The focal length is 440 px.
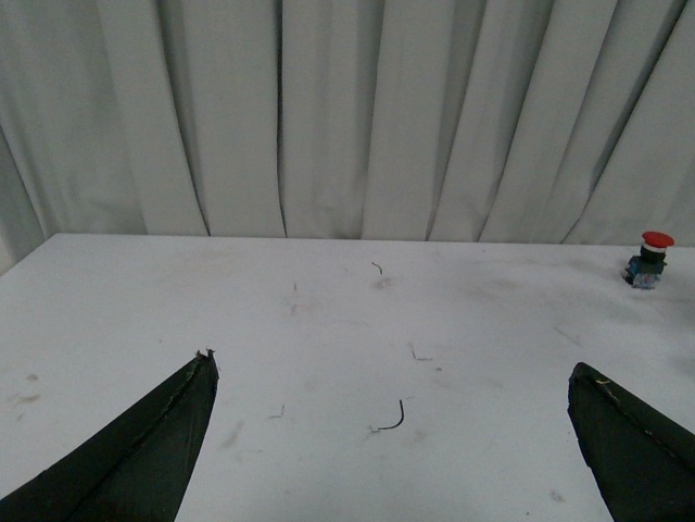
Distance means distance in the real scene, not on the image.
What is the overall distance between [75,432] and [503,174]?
1.955 ft

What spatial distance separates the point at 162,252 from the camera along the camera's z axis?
0.647 m

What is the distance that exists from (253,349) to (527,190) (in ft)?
1.476

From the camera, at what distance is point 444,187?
641 mm

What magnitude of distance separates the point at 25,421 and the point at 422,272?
48.3cm

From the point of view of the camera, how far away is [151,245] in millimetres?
665

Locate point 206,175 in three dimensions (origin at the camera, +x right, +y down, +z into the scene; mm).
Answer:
(-202, -131, 621)

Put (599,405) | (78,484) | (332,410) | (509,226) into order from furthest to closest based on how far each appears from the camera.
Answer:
1. (509,226)
2. (332,410)
3. (599,405)
4. (78,484)

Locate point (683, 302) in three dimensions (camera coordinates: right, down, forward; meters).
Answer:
(0.458, 0.048, 0.585)

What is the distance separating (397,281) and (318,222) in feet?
0.542

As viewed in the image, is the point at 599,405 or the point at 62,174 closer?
the point at 599,405

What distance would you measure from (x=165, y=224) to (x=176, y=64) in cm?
23.9

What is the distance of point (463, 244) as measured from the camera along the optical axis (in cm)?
70.7

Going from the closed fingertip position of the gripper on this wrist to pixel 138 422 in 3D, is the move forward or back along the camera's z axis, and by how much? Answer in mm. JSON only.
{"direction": "back", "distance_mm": 27}

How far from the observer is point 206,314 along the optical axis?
20.78 inches

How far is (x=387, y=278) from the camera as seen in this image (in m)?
0.608

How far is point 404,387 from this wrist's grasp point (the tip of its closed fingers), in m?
0.351

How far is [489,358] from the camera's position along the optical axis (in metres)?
0.479

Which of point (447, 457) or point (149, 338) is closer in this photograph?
point (447, 457)

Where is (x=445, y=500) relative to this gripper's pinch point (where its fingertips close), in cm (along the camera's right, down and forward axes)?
(6.8, 16.1, 23.4)

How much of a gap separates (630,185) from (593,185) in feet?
0.175

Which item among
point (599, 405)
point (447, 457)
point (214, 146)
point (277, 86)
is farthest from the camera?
point (214, 146)

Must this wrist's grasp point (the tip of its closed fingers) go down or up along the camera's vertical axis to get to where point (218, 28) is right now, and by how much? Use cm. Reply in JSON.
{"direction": "up", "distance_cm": 30.2}

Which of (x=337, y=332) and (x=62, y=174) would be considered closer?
(x=337, y=332)

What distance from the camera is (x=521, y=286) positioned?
1.985 feet

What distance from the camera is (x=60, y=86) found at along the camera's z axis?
0.549 m

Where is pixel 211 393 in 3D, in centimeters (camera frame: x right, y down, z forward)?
(-3.1, 2.9, 9.8)
